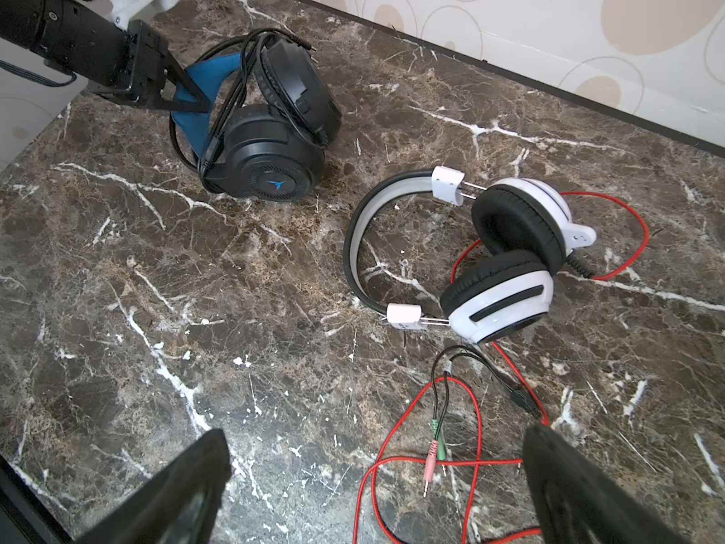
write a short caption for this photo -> two headsets on a brown marbled surface, with a robot gripper at one of them.
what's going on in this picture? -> a black gripper is at the blue-trimmed band of a black headset, while a white and black headset with a red cable lies nearby on a dark marble-patterned surface.
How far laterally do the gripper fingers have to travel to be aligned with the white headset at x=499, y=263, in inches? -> Right by 4.0 in
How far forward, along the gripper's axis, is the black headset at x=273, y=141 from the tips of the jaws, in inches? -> Approx. 10.6 in
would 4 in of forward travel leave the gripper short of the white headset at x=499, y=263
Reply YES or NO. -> YES
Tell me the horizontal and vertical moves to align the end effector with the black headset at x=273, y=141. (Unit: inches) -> Left by 4.0 in; up by 2.2 in
